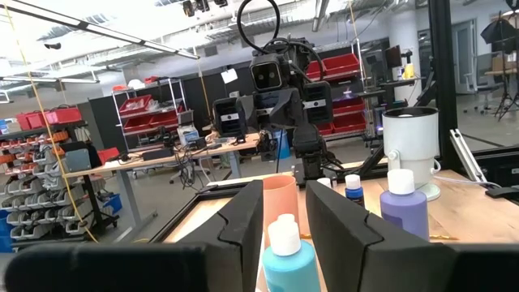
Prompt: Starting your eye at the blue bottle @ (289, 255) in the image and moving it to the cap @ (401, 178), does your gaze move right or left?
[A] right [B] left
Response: [A]

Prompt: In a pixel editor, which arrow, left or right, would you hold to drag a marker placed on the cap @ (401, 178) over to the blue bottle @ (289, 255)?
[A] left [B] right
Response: [A]

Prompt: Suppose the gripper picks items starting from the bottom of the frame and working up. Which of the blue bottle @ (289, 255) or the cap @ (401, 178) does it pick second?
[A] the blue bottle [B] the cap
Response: [B]

